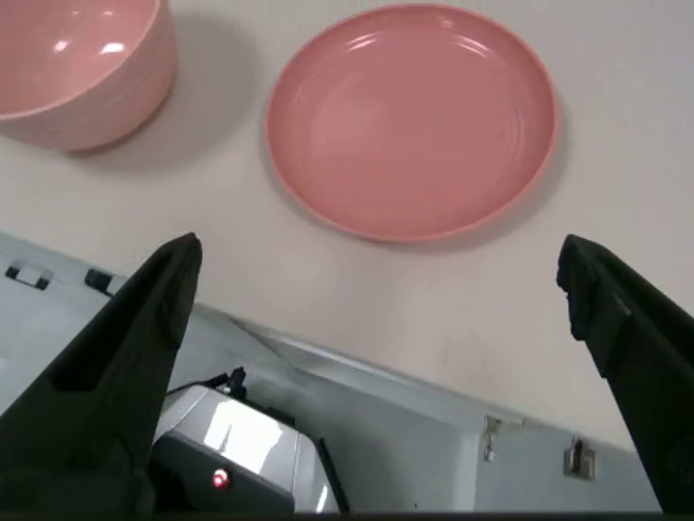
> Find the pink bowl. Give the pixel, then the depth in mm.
(46,71), 339 millimetres
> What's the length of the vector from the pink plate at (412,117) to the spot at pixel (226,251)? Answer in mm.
Approx. 144 millimetres.
